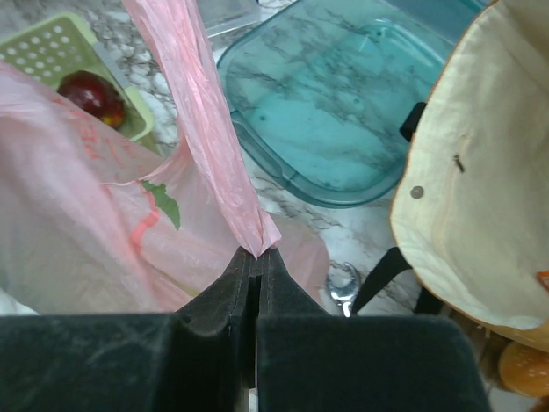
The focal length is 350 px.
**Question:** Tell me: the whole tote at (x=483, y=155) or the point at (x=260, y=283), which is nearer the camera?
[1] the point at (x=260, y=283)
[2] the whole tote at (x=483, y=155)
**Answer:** 1

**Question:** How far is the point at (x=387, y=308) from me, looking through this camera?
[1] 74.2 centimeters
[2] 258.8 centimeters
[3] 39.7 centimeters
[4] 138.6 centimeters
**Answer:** 3

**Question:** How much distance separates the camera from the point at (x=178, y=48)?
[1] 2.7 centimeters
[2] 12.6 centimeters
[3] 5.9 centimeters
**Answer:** 2

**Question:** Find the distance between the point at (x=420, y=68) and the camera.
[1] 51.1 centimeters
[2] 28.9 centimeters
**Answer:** 1

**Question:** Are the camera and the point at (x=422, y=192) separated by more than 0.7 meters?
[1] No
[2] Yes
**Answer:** 1

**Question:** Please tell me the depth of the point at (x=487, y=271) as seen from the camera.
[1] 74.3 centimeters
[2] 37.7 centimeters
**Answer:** 2

